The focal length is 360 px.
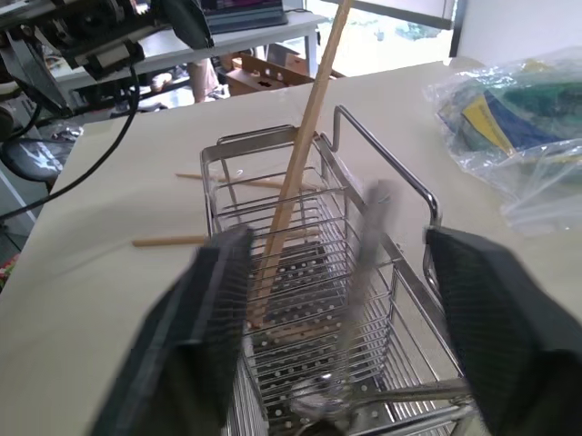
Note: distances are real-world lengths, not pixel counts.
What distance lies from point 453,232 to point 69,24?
225 mm

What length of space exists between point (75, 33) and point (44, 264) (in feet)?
0.951

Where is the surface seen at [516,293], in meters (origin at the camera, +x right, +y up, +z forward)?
(0.042, -0.014, 0.066)

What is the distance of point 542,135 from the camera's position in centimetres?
41.6

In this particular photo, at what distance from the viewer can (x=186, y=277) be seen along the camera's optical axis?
7.1 cm

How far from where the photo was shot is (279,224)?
0.252 metres

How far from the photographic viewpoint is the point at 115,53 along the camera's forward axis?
219mm

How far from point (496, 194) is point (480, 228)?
6.1 cm

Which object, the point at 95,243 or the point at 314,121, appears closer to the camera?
the point at 314,121

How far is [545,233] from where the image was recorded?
34.4 centimetres

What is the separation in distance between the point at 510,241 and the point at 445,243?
0.309 meters

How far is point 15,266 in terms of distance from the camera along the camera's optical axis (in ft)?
1.309

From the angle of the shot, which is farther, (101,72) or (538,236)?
(538,236)

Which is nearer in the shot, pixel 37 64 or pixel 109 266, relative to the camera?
pixel 37 64

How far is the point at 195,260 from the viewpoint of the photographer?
76 mm

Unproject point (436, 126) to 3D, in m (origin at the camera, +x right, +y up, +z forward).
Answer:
(0.227, 0.139, 0.540)

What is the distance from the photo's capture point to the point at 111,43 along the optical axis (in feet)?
0.699
